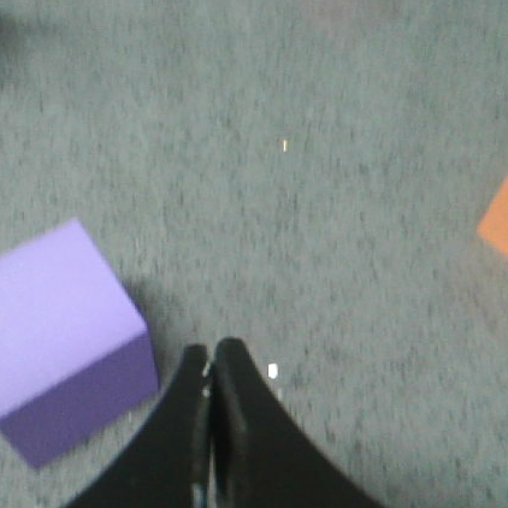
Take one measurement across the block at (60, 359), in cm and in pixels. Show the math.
Actual span ≈ 8.3 cm
Opposite edges: (6, 253), (96, 429)
Span in the image = √((96 - 6)² + (429 - 253)²) = 198 px
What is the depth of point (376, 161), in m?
0.347
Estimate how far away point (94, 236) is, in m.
0.315
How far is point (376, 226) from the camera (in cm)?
31.9
